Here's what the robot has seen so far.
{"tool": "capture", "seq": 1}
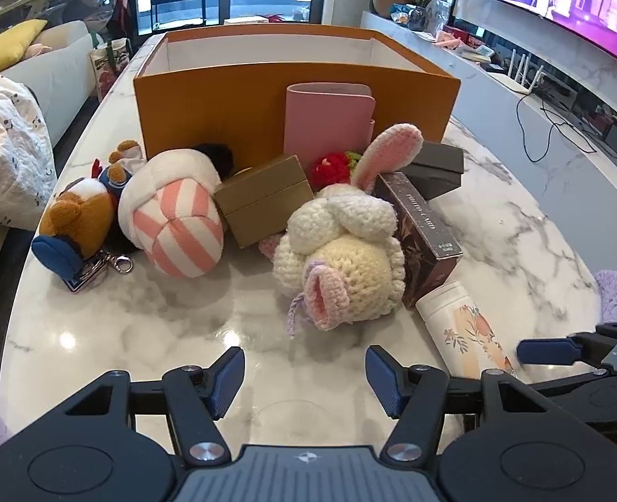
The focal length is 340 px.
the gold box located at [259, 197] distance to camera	21.7 cm
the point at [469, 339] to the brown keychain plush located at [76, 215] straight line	28.5 cm
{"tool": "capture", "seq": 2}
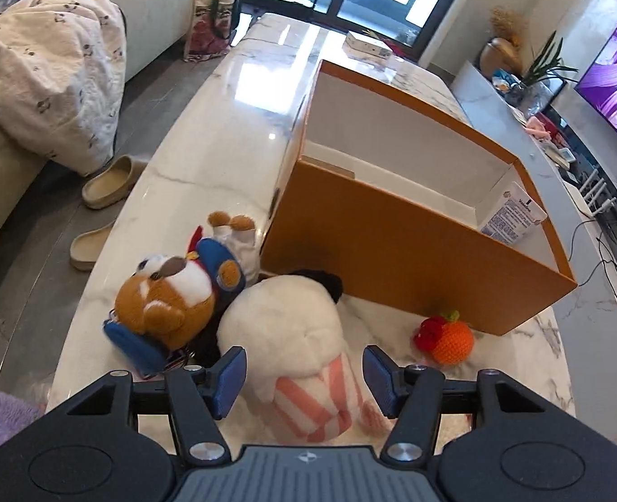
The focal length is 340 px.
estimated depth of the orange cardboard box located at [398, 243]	24.2 cm
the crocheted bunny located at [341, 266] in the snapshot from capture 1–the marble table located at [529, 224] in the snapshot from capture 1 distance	29.2 cm
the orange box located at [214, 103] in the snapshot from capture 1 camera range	25.7 cm
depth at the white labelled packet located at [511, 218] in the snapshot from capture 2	34.0 cm
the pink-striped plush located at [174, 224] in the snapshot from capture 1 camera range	18.5 cm
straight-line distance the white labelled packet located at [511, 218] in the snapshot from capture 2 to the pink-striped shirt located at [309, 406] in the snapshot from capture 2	31.6 cm
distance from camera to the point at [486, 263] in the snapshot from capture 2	24.7 cm
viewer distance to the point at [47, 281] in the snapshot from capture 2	60.1 cm
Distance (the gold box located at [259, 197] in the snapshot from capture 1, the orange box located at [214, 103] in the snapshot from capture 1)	10.9 cm
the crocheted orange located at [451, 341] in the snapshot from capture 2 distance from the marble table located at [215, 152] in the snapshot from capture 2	32.3 cm
